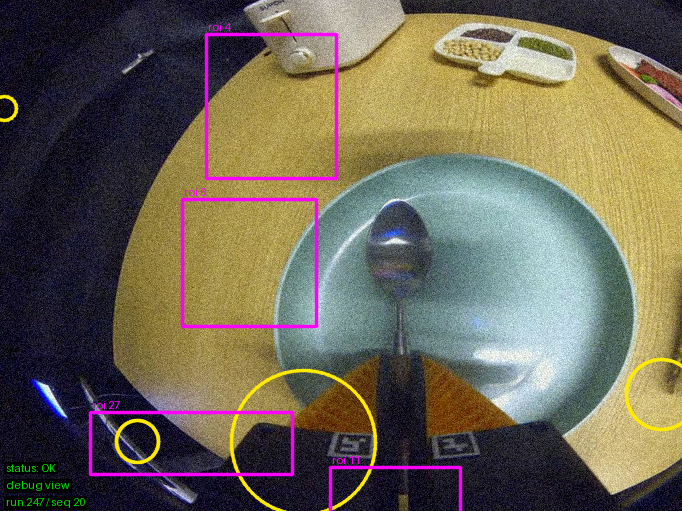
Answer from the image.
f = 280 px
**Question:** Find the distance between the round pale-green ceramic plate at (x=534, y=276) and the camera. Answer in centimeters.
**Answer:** Around 13 cm.

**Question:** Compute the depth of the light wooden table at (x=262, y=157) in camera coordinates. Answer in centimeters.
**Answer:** Around 27 cm.

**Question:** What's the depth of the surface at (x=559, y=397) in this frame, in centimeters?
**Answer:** Around 10 cm.

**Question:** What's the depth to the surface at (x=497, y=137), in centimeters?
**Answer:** Around 17 cm.

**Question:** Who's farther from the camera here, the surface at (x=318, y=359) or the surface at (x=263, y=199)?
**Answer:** The surface at (x=263, y=199).

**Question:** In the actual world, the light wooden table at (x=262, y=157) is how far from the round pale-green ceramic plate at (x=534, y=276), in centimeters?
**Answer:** Around 27 cm.

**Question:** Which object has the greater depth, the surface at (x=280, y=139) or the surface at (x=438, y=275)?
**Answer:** The surface at (x=280, y=139).

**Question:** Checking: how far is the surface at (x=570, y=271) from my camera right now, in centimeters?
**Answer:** Around 12 cm.

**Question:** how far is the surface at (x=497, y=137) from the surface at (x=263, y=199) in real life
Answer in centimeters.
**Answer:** Around 21 cm.

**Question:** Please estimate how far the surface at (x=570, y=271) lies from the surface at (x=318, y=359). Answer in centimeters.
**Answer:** Around 17 cm.

